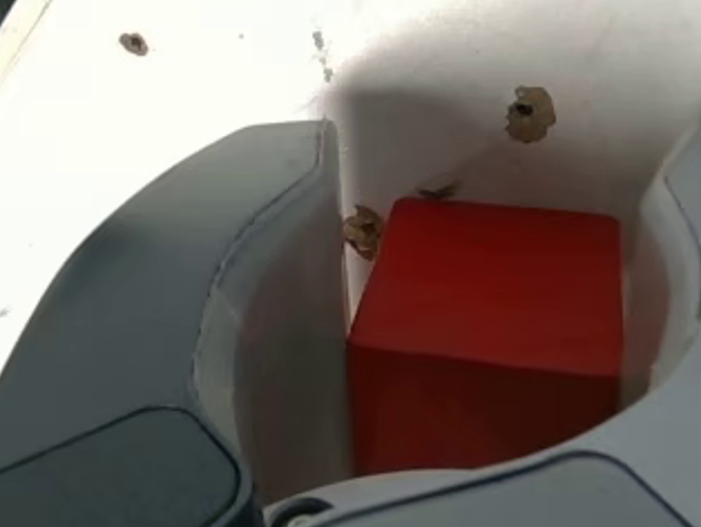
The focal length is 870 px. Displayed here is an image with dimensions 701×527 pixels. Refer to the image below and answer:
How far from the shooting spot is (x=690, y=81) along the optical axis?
0.132 metres

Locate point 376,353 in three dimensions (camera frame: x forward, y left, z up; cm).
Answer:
(12.4, -0.4, -1.3)

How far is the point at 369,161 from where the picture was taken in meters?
0.157

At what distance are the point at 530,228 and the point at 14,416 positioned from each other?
94mm

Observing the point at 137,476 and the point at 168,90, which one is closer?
the point at 137,476

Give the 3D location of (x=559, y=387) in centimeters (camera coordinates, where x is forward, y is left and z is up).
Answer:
(11.9, -2.8, -1.7)

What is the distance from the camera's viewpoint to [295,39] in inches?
5.72

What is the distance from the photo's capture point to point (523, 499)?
0.063 meters

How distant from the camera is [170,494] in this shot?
0.230 feet

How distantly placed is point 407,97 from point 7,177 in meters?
0.090

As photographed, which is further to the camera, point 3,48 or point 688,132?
point 3,48

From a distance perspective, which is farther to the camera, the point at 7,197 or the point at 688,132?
the point at 7,197

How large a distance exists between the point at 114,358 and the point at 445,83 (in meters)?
0.081

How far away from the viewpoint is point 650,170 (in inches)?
5.64

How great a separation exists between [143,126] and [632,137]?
8.9 centimetres

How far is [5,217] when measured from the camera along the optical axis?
190 mm

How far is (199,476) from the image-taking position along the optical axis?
7.1 centimetres
